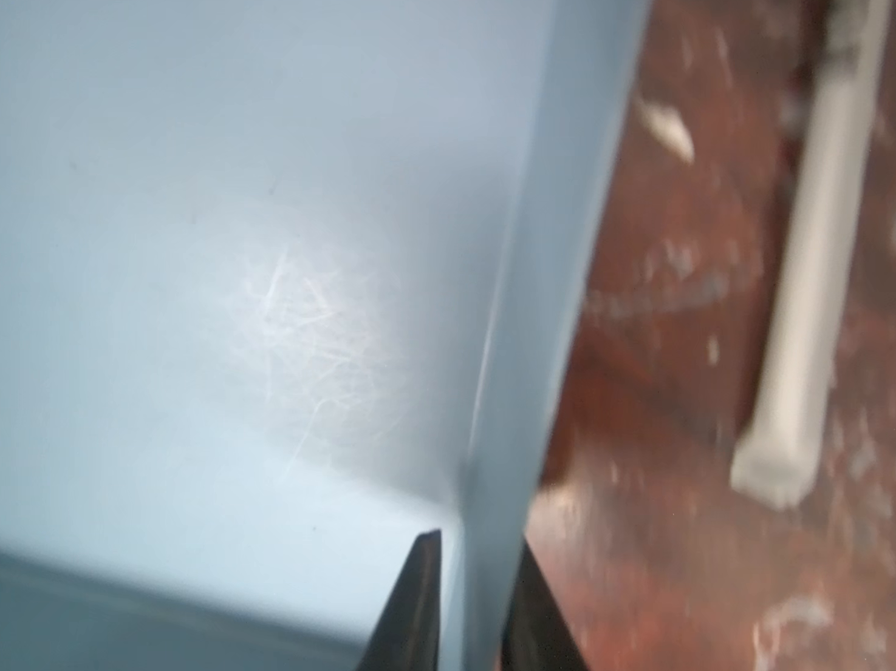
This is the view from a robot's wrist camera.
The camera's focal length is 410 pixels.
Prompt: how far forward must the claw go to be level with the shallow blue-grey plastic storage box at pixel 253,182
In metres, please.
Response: In the gripper's forward direction, the gap from the tips to the shallow blue-grey plastic storage box at pixel 253,182 measures 0.029 m.

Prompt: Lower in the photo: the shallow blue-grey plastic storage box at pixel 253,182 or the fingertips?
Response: The fingertips are lower in the photo.

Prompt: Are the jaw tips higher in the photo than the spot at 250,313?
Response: No.

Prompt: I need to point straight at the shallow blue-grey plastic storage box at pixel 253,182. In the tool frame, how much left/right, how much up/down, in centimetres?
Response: Aligning the claw with the shallow blue-grey plastic storage box at pixel 253,182 in the gripper frame takes 4.8 cm left and 7.3 cm up.

